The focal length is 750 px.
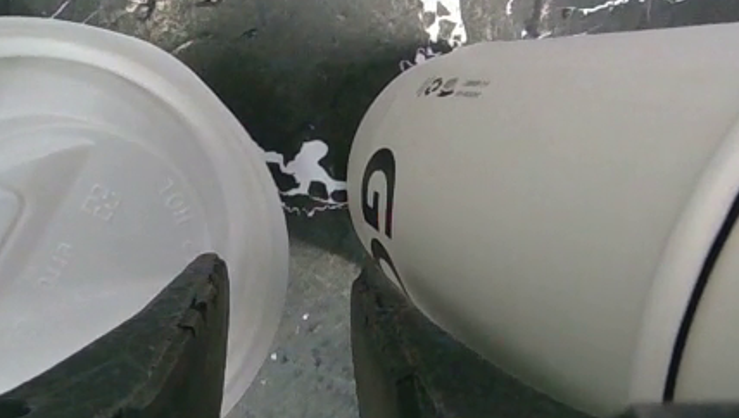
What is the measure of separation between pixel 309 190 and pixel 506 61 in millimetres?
59

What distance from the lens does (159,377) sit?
0.084 m

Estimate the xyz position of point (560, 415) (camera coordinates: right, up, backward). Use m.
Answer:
(0.019, -0.020, -0.076)

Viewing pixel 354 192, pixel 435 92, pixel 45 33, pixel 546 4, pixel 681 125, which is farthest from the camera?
pixel 546 4

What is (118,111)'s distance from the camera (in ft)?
0.452

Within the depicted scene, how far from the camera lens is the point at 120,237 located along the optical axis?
0.473 feet

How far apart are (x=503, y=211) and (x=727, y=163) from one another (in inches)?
1.47

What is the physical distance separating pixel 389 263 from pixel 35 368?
0.074 m

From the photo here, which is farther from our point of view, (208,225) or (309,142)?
(309,142)

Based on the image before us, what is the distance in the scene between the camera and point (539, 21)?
0.634 feet

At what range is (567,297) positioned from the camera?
0.304ft

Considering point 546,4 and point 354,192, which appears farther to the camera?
point 546,4

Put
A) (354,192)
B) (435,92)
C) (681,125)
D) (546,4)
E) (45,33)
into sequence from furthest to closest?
(546,4)
(354,192)
(435,92)
(45,33)
(681,125)

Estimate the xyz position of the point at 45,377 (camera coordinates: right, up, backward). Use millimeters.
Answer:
(-38, -20, -85)

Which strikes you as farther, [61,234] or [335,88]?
[335,88]

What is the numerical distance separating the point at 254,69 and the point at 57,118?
1.84 inches

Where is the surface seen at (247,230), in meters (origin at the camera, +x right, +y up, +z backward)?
(-0.025, -0.004, -0.153)

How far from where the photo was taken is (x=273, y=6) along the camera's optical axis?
163mm

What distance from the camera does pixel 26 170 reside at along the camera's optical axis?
13.4 centimetres

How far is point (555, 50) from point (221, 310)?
2.94 inches

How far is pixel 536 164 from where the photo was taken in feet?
0.353

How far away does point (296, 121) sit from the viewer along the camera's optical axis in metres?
0.172

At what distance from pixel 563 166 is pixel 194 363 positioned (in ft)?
0.183
